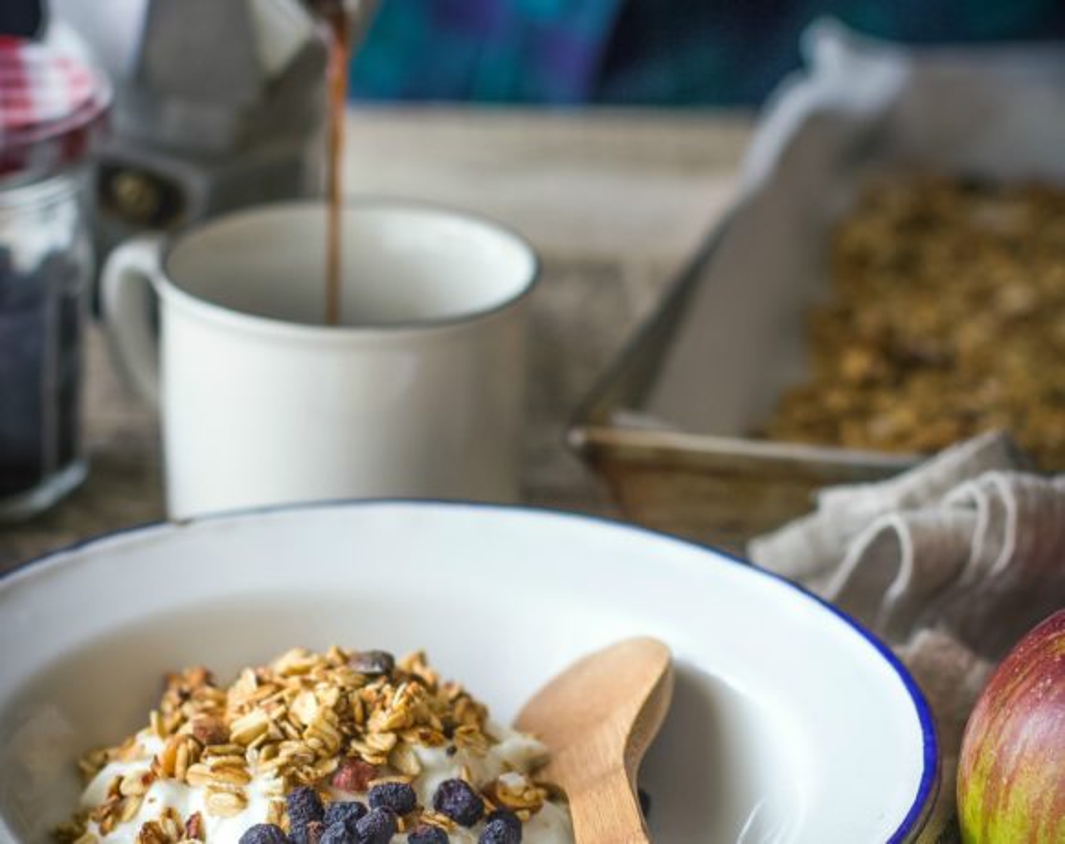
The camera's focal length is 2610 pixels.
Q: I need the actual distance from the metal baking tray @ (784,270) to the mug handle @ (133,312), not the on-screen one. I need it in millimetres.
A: about 298 millimetres
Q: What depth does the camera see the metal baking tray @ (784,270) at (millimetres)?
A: about 879 millimetres
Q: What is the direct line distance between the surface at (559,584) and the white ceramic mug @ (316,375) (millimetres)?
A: about 76 millimetres
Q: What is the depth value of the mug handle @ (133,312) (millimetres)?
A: about 646 millimetres
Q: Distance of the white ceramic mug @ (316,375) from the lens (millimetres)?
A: about 572 millimetres
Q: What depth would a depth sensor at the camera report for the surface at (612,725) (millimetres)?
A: about 507 millimetres
